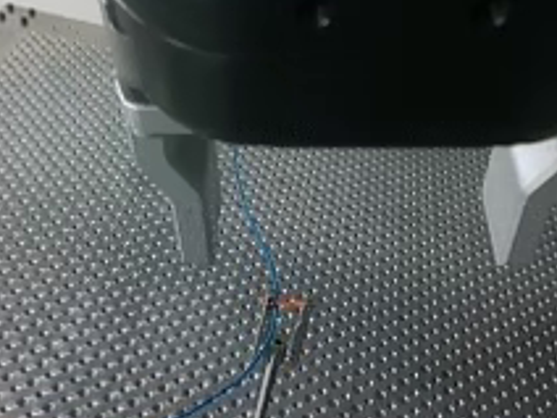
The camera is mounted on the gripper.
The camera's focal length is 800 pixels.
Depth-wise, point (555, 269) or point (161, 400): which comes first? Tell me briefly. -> Closer: point (161, 400)
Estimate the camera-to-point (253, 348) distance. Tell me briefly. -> About 27.6 in.
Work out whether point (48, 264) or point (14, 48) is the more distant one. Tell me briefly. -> Point (14, 48) is further away.
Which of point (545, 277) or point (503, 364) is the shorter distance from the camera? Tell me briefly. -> Point (503, 364) sits closer.
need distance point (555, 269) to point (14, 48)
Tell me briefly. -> Best guess: 28.2 in.
